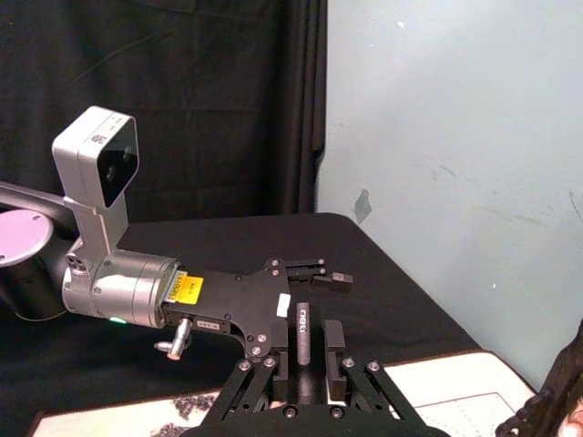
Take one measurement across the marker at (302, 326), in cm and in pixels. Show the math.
Real size ≈ 2.5 cm
Endpoints: (302, 302), (304, 365)
Apparent size = √((304 - 302)² + (365 - 302)²) = 63 px
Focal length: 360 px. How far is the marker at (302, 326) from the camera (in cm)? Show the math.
Distance from the camera = focal length × real size / apparent size = 360 × 2.5 / 63 = 14.3 cm
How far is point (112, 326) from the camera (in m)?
0.43
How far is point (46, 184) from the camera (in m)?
0.73
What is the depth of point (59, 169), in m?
0.18
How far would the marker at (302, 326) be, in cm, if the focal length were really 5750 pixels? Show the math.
Distance from the camera = focal length × real size / apparent size = 5750 × 2.5 / 63 = 228.2 cm
